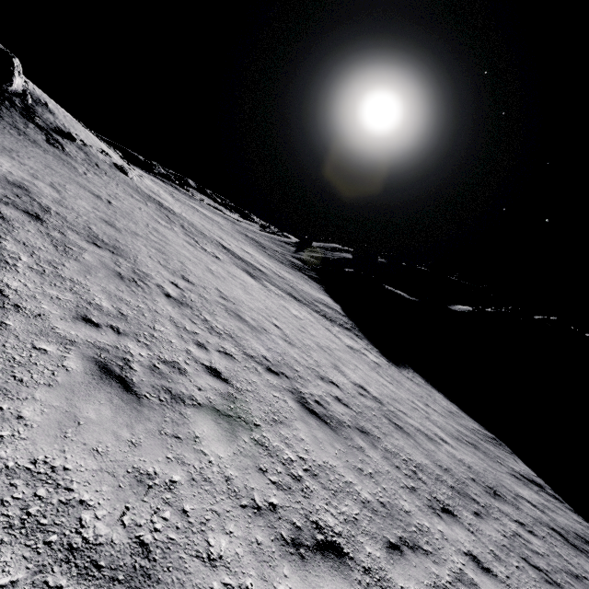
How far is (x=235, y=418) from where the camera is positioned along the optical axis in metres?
4.88

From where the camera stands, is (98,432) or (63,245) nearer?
(98,432)

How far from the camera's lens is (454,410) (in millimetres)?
16609

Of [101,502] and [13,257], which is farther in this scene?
[13,257]

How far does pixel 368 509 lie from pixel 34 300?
6231mm

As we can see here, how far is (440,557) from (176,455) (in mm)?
4640

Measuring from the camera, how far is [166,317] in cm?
666

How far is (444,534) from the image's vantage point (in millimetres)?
5480

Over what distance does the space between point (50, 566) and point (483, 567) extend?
22.0ft

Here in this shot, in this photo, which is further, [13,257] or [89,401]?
[13,257]

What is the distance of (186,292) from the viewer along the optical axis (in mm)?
8883

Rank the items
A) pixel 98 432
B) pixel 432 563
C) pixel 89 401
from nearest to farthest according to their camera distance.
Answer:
pixel 98 432 → pixel 89 401 → pixel 432 563

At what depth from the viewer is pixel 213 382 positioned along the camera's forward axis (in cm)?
543

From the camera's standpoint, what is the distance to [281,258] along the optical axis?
40750mm

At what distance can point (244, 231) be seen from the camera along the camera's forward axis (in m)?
50.7

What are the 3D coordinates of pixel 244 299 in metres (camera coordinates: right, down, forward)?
(-2.07, 0.21, 12.18)

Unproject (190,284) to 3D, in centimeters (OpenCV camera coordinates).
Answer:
(-344, -32, 970)

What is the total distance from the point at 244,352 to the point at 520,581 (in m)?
7.07

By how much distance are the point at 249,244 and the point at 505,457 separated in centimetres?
3205

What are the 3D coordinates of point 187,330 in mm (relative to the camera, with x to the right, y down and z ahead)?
(-2432, 825, 6680)

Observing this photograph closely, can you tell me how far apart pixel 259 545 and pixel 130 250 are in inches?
342

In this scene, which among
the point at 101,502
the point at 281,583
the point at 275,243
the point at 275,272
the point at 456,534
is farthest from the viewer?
the point at 275,243

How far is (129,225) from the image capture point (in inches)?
469
